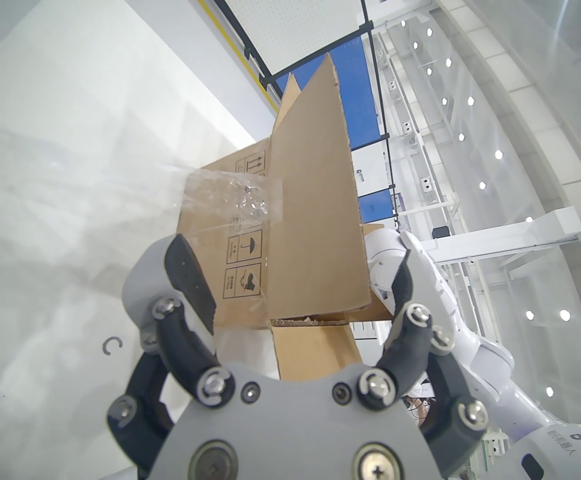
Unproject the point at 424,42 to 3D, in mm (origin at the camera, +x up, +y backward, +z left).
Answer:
(5557, -5639, -3586)

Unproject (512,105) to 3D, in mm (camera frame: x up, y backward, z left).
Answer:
(2672, -3874, -4275)

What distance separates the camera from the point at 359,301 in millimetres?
122

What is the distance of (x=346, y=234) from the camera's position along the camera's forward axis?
138 millimetres

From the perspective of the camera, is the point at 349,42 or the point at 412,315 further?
the point at 349,42

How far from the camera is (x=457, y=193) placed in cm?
532.8

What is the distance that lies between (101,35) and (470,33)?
291.78 inches

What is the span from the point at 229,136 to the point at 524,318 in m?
6.844

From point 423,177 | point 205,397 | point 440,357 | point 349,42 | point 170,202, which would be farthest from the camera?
point 423,177

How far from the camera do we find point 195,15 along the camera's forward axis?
144.4 cm

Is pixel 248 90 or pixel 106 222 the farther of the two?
pixel 248 90

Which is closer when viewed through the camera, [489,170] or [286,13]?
[286,13]

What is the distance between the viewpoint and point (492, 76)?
4146 mm

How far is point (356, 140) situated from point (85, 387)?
3415 millimetres

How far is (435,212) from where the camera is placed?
18.625ft

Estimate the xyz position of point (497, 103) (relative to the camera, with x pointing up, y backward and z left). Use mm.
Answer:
(2948, -4301, -4354)

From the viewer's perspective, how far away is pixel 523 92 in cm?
379.1

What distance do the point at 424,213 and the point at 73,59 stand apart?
6740 millimetres

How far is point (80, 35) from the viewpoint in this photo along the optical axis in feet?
0.759

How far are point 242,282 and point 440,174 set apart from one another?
22.603ft

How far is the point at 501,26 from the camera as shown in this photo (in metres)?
3.813

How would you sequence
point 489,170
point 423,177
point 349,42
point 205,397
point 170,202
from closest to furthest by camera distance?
point 205,397 < point 170,202 < point 349,42 < point 489,170 < point 423,177

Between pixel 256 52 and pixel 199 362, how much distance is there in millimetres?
2693
